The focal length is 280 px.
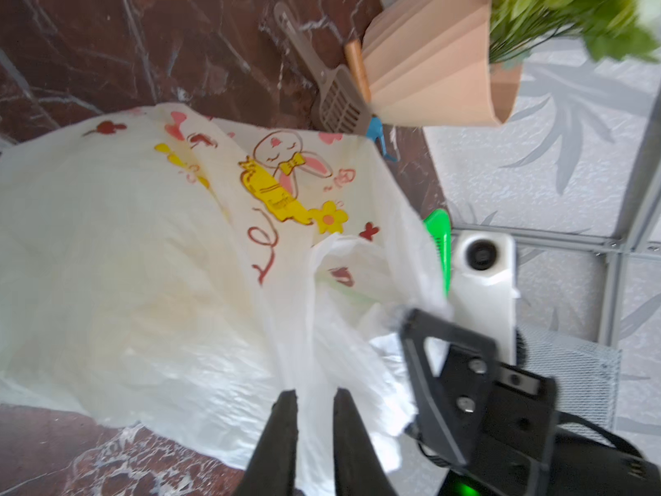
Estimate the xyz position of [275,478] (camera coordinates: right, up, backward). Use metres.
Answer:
(-0.012, -0.048, -0.061)

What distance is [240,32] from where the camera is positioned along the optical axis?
0.28 metres

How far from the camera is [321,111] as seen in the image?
0.36 meters

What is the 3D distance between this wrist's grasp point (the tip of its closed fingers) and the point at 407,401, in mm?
62

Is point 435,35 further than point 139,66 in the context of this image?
Yes

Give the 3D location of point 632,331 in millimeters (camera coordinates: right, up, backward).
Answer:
(651, -169, -640)

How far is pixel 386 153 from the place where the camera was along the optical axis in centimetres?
53.2

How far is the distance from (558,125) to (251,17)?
57.5 cm

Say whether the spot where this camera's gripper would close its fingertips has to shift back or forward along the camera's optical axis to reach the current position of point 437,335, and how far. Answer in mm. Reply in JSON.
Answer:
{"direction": "forward", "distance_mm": 44}

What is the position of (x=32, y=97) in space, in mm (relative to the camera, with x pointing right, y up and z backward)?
(-204, 96, -177)

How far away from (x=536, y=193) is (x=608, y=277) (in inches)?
9.35

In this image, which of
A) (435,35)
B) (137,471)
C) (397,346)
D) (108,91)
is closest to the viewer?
(397,346)

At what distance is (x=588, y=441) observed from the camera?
0.638 feet

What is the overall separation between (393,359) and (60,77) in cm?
28.1

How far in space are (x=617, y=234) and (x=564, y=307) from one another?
197 millimetres

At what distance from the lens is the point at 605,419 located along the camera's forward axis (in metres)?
0.57

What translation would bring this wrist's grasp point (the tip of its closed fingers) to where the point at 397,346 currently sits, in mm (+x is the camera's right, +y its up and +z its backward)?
(36, 8, -36)

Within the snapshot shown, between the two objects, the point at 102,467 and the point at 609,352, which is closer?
the point at 102,467

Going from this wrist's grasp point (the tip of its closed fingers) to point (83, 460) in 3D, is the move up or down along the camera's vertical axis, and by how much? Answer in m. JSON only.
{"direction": "down", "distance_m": 0.123}

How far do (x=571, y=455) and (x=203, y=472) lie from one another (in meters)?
0.36

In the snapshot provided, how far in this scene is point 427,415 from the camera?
0.456 ft

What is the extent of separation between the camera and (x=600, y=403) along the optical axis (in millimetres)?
583

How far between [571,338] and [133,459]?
757 mm

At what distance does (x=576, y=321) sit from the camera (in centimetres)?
69.3

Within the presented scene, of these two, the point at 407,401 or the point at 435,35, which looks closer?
the point at 407,401

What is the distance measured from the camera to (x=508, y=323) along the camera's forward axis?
0.19 meters

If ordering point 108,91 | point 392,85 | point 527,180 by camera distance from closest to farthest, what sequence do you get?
1. point 108,91
2. point 392,85
3. point 527,180
